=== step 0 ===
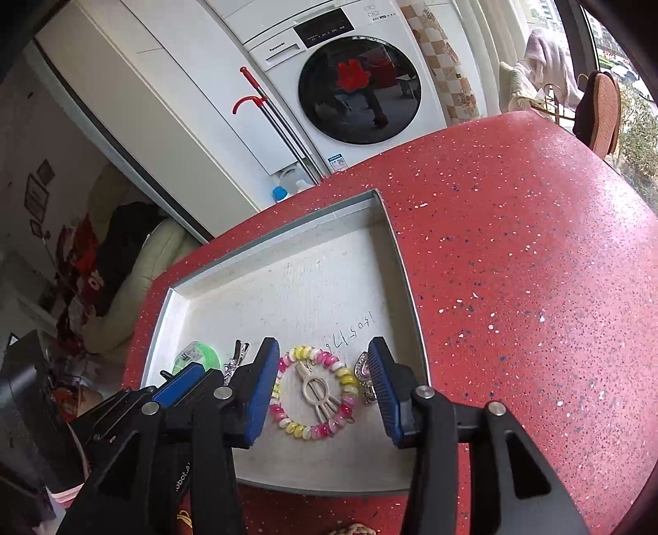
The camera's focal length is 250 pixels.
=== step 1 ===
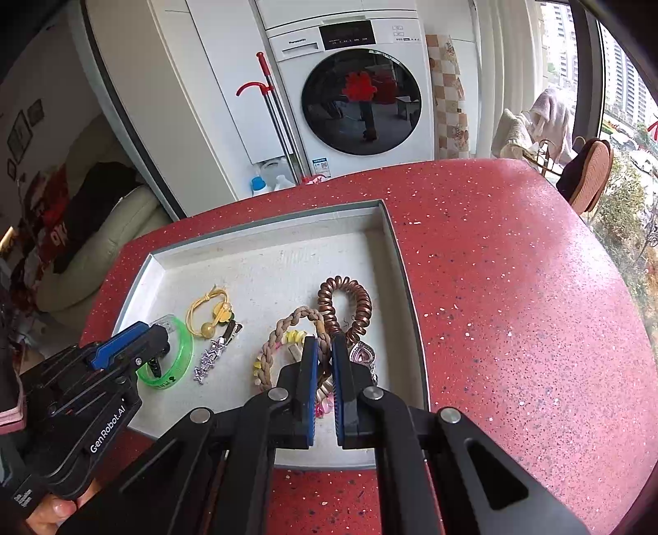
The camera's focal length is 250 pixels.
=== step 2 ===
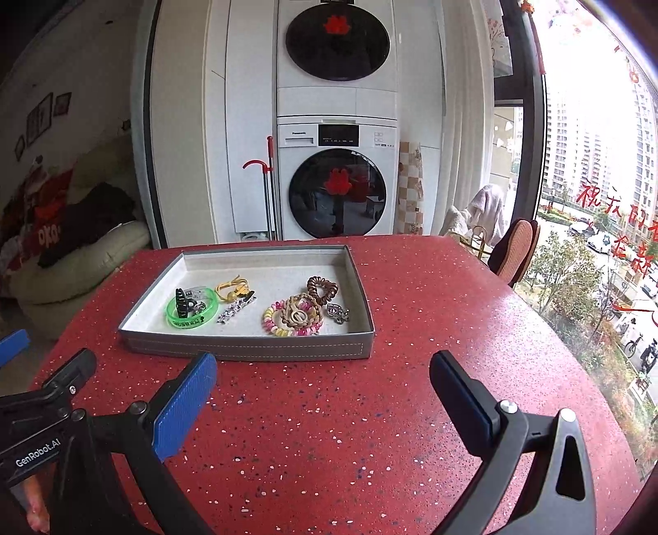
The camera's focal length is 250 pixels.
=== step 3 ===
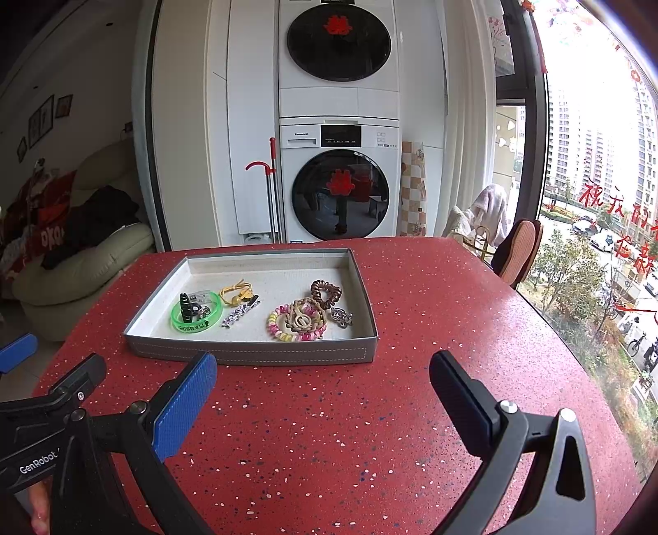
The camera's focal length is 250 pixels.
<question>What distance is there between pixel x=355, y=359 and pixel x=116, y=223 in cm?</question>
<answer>~130.6 centimeters</answer>
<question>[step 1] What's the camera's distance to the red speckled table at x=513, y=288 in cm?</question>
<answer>~17.2 centimeters</answer>
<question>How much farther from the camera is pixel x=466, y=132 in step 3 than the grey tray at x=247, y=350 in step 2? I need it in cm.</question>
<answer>61.8 centimeters</answer>
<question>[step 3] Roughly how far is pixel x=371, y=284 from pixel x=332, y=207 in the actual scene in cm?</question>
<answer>~94.9 centimeters</answer>
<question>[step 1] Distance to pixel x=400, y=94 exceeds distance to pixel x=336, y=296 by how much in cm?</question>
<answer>~58.0 centimeters</answer>
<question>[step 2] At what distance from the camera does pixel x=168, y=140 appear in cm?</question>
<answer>~77.7 centimeters</answer>
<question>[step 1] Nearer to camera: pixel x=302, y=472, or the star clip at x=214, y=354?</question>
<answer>Pixel x=302, y=472</answer>
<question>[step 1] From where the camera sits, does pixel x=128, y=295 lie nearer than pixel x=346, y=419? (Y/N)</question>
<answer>N</answer>
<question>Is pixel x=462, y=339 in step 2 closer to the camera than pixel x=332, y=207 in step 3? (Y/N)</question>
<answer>Y</answer>
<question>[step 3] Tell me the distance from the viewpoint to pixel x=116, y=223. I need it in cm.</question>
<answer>~92.6 centimeters</answer>
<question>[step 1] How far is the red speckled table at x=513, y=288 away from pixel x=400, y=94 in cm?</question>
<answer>~99.4 centimeters</answer>
